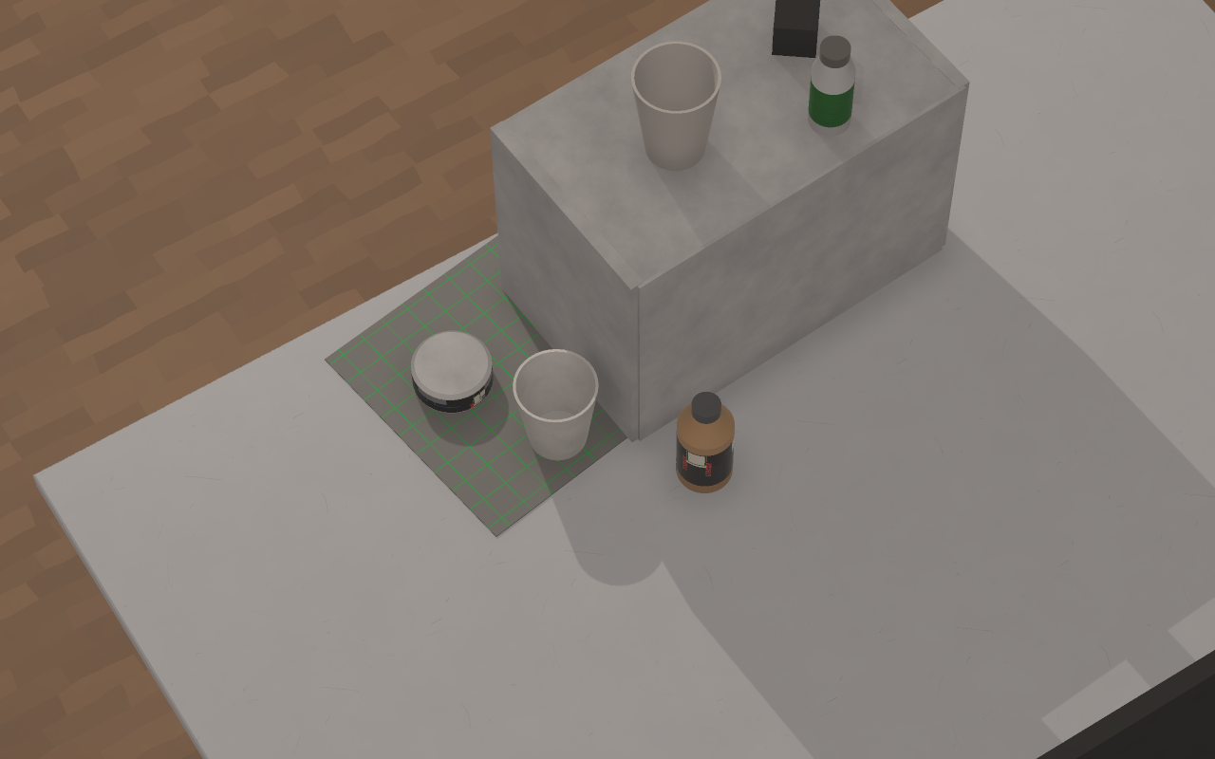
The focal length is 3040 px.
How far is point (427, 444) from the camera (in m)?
3.160
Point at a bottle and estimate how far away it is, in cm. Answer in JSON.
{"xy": [831, 87], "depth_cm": 293.4}
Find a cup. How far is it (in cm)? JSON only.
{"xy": [676, 101], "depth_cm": 298.6}
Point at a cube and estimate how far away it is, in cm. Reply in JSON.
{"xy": [795, 27], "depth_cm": 301.7}
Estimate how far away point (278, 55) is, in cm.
455.6
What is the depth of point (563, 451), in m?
3.127
